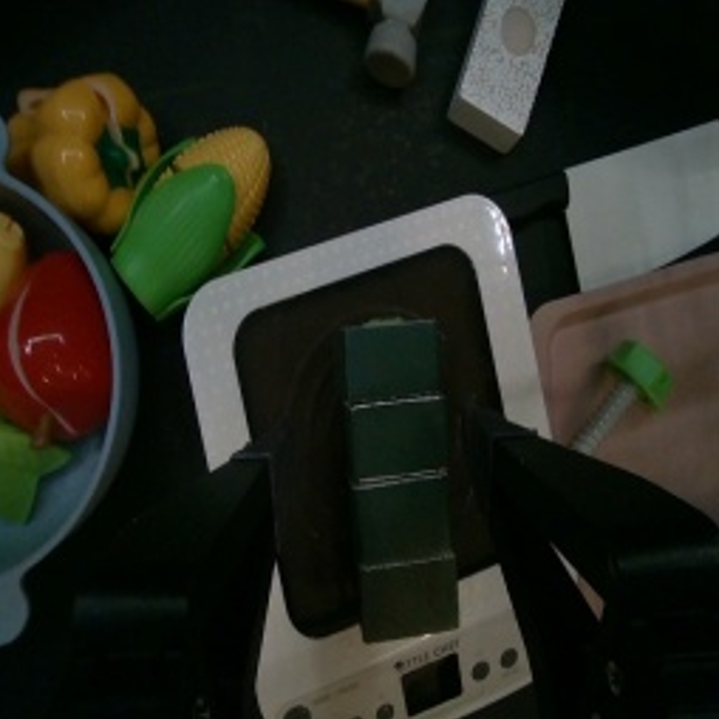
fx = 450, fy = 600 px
Say the depth of pixel [66, 598]. No need to be exact. Write numbers in words.
=> twenty-one centimetres
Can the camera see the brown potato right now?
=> no
Which is at less depth: pixel [697, 604] or the dark green oblong block @ [397, 482]?
=> pixel [697, 604]
